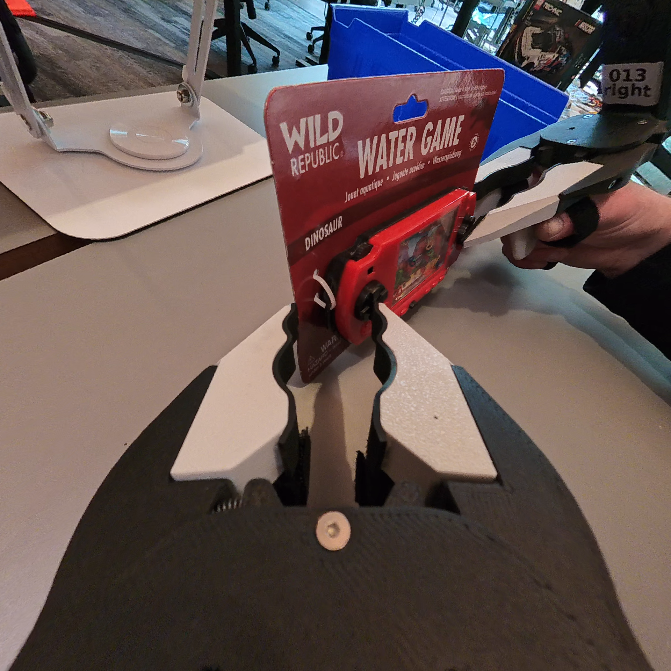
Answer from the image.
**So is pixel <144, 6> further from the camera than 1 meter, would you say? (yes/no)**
Yes.

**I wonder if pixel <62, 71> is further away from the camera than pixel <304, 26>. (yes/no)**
No.

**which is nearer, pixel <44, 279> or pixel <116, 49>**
Pixel <44, 279>.

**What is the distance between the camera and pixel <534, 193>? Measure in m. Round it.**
Approximately 0.2 meters.

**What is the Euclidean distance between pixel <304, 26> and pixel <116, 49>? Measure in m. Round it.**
Approximately 2.2 meters.

